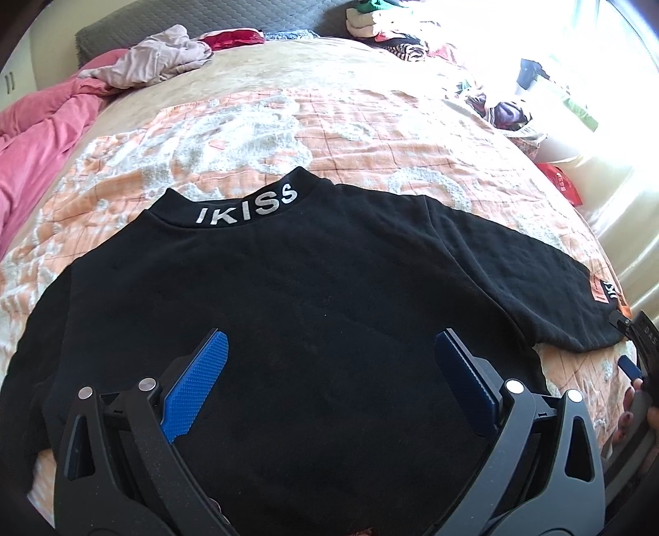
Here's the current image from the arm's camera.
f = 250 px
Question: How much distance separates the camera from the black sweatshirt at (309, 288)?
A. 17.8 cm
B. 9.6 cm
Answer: A. 17.8 cm

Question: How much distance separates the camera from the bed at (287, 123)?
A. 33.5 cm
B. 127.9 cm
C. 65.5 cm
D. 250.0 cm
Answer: A. 33.5 cm

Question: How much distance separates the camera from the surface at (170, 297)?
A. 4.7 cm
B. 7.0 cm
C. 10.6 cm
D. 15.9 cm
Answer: D. 15.9 cm

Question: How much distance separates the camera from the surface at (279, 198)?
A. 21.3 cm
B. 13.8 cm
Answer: A. 21.3 cm

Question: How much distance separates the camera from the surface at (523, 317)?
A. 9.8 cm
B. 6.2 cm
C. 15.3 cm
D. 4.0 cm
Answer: C. 15.3 cm

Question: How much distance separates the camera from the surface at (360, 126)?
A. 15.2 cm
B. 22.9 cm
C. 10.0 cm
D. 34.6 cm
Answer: D. 34.6 cm

